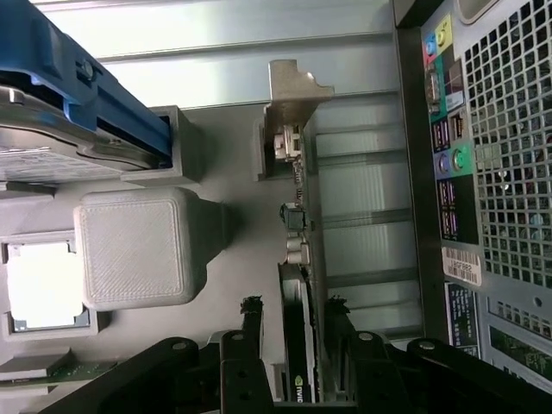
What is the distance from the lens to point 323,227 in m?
0.227

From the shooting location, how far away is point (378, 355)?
9.4 centimetres

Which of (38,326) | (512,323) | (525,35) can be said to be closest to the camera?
(525,35)

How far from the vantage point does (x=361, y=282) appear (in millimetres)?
226

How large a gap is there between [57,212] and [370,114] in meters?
0.215

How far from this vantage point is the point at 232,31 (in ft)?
0.734

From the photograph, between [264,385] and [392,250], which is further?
[392,250]

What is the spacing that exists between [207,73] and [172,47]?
30 mm

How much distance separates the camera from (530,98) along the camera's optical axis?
0.133 meters

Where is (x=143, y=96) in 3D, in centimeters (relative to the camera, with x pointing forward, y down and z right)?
(22.4, -7.6, -8.7)

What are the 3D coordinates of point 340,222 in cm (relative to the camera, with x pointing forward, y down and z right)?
(22.6, 0.7, 4.3)

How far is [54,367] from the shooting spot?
0.203 meters

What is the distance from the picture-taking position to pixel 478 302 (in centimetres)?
21.0

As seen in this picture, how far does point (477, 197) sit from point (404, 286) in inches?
3.15

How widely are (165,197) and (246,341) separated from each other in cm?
5.2

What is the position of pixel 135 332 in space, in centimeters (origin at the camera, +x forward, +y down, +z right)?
(22.1, 8.0, -9.1)

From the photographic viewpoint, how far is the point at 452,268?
201 mm

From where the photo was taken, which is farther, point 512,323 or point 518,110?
point 512,323

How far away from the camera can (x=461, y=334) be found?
0.211 m

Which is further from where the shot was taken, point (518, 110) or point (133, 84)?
point (133, 84)

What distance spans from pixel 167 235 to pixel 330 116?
17.3 centimetres

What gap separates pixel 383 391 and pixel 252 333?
4.7cm

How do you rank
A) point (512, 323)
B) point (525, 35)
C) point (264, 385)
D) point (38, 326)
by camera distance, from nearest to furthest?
point (264, 385)
point (525, 35)
point (512, 323)
point (38, 326)
